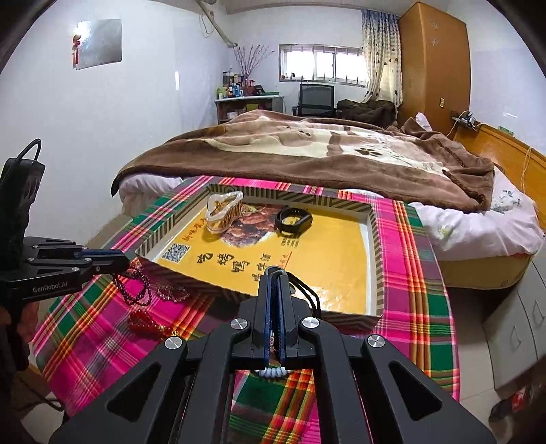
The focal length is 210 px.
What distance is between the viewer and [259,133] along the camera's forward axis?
1055mm

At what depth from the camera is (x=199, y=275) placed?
269mm

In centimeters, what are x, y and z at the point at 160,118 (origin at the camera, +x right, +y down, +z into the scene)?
(-96.7, -96.7, 146.7)

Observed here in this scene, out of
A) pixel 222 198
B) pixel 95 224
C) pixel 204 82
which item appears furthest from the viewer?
pixel 204 82

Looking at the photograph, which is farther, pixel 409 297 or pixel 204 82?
pixel 204 82

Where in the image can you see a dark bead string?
[131, 290]

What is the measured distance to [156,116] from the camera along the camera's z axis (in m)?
1.410

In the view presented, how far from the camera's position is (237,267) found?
0.922ft

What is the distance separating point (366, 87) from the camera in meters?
1.970

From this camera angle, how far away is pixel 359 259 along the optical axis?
286 millimetres

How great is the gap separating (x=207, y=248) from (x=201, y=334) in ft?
0.462

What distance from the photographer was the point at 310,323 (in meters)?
0.074

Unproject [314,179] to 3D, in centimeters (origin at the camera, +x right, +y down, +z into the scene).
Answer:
(12.7, -15.0, 60.7)

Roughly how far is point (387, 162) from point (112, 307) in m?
1.033

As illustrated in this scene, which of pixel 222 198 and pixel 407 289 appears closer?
pixel 407 289

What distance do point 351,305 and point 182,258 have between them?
247 mm

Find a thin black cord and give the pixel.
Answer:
(315, 300)

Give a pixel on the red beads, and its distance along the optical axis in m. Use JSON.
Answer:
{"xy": [143, 323], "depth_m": 0.200}

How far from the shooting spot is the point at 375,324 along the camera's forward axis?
18.5cm

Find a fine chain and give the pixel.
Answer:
[171,292]

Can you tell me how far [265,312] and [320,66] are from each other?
9.687 ft
